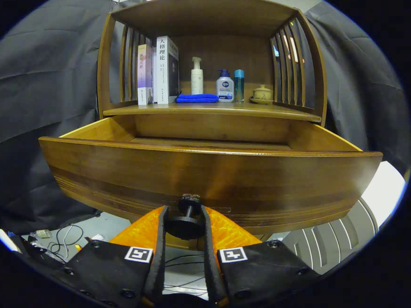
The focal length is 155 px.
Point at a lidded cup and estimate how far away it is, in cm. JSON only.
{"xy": [262, 94], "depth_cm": 48.7}
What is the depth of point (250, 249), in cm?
6.3
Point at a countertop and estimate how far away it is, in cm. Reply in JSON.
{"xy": [213, 110], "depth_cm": 30.7}
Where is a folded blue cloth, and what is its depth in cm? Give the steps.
Location: (197, 97)
Edge pixels: (176, 98), (219, 98)
Apparent size = 219 − 176 = 43 px
Real size ≈ 13.9 cm
Depth = focal length × real size / apparent size = 155 × 13.9 / 43 = 50.1 cm
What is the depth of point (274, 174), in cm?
12.9
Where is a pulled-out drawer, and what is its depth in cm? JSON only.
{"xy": [208, 179], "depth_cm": 14.1}
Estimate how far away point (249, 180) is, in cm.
13.5
